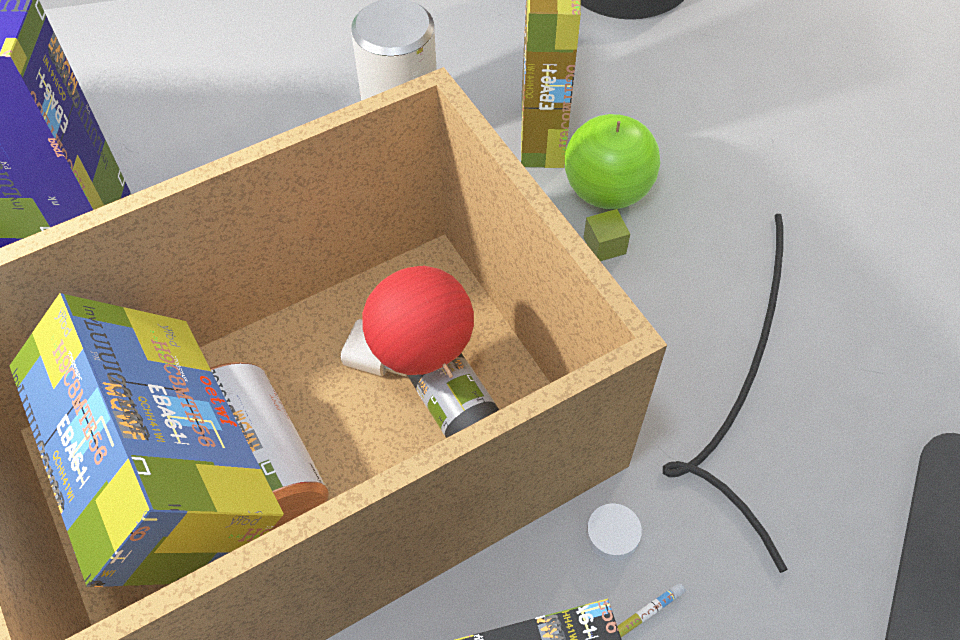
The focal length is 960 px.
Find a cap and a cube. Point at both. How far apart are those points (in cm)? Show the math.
Cap: at (613, 532), depth: about 65.0 cm
Cube: at (606, 235), depth: about 76.7 cm
Difference across the image: about 21.1 cm
Depth difference = 76.7 - 65.0 = 11.7 cm
Distance = sqrt(difference across the image^2 + depth difference^2) = sqrt(21.1^2 + 11.7^2) = 24.1 cm
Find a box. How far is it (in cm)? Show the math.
Location: (548, 80)
Edge pixels: (522, 82), (572, 84)
Apparent size = sqrt((572 - 522)^2 + (84 - 82)^2) = 50 px
Real size: about 3.9 cm
Distance from the camera = focal length * real size / apparent size = 960 * 3.9 / 50 = 74.9 cm
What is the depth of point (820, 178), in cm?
83.3
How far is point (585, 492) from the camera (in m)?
0.68
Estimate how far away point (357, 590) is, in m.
0.58
